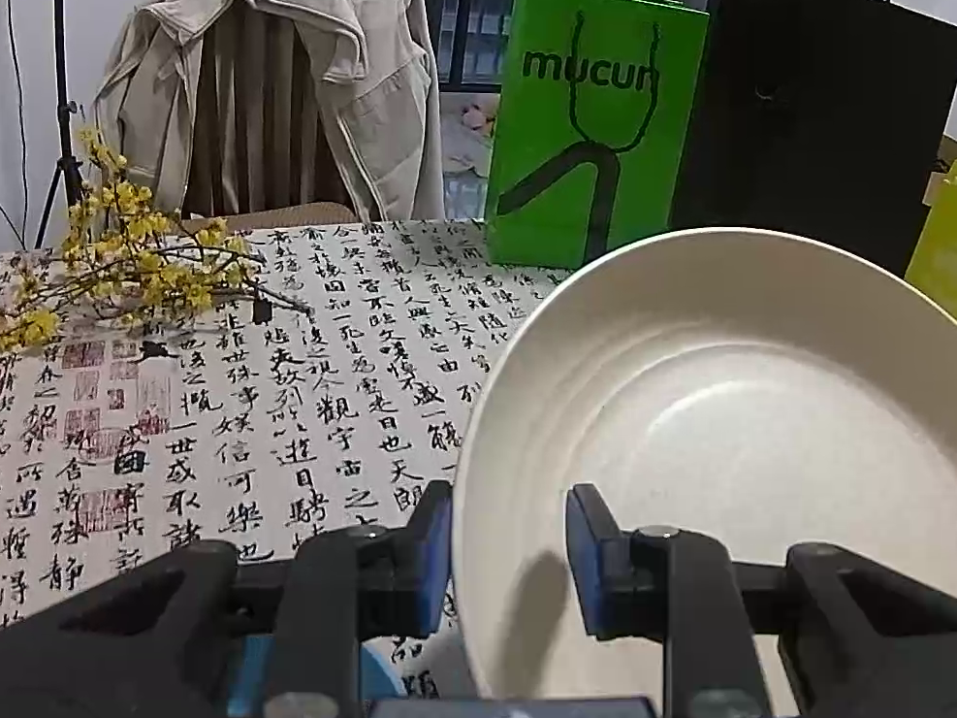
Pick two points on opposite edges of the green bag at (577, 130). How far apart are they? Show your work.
Physical size: about 18.5 cm
Opposite edges: (496, 117), (682, 148)
Apparent size = sqrt((682 - 496)^2 + (148 - 117)^2) = 189 px
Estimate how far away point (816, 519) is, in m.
0.185
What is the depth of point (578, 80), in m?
0.643
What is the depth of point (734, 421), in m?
0.200
